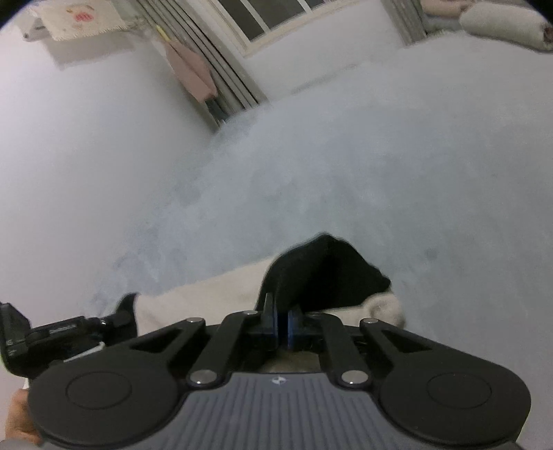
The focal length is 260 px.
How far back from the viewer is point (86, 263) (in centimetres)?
104.7

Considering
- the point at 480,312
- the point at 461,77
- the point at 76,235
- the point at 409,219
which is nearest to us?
the point at 480,312

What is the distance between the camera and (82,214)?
1.081 m

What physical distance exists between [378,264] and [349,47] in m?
2.432

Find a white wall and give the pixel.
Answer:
[86, 138]

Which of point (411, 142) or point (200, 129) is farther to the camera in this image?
point (200, 129)

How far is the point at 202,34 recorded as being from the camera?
1.705 m

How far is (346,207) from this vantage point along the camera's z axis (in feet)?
0.867

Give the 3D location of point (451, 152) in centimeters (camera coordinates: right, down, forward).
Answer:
(19.4, -9.7, 22.5)

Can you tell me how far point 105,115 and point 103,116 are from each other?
0.012 metres

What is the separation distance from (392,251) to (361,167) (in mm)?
152

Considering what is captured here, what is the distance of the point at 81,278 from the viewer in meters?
1.000

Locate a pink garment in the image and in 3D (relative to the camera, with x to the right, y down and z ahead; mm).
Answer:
(194, 72), at (-718, -1442, 1784)

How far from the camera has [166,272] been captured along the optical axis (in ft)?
1.288

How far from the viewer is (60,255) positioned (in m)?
0.920

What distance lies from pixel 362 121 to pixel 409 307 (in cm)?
37.5

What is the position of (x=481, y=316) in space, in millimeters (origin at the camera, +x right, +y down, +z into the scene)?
(124, 46, 114)

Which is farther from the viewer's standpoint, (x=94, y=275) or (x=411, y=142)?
(x=94, y=275)

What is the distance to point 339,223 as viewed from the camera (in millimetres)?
252
